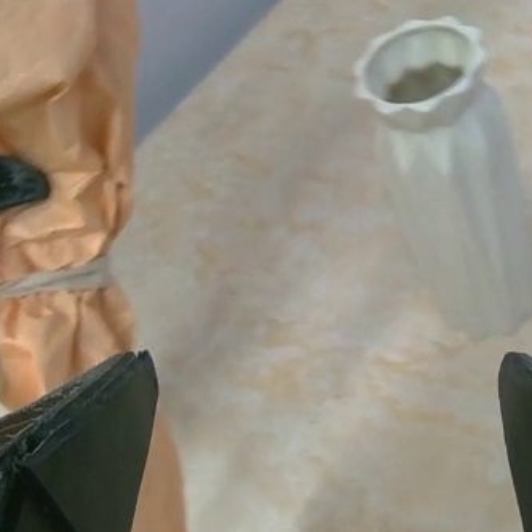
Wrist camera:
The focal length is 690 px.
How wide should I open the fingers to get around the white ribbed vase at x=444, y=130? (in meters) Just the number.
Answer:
0.077
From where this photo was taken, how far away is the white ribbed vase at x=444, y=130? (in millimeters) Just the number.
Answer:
362
